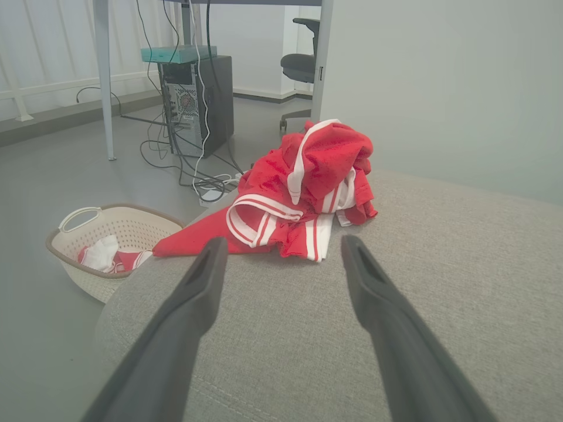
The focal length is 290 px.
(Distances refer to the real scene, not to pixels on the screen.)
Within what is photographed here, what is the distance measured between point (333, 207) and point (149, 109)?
2750 millimetres

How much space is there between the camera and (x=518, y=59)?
62.1 centimetres

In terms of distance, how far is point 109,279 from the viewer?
0.60 meters

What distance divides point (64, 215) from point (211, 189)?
0.56 metres

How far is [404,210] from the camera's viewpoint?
1.296ft

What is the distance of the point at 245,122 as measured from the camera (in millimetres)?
2423

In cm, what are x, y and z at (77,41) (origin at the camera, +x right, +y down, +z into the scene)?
(-150.2, -125.6, 215.0)

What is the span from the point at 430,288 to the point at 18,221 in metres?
1.37

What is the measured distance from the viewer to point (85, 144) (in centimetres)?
179.3

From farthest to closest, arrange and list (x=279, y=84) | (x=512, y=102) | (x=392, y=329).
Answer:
1. (x=279, y=84)
2. (x=512, y=102)
3. (x=392, y=329)

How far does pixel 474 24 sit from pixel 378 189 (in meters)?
0.51

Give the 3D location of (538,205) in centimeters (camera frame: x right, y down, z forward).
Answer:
(40.7, -0.9, 43.5)

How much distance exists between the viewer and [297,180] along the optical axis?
0.29 m

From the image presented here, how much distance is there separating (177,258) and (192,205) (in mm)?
879

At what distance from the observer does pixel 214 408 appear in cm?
20.2

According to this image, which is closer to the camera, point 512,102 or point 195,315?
point 195,315

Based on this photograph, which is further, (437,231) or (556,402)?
(437,231)

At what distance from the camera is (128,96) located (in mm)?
2627

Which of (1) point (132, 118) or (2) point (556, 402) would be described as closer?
(2) point (556, 402)

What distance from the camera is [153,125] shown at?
2191 millimetres

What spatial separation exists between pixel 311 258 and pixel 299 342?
88mm

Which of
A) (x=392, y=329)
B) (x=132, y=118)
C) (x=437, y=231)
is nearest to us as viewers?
(x=392, y=329)

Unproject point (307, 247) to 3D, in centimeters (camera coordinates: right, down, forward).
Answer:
(2.7, 3.9, 30.3)
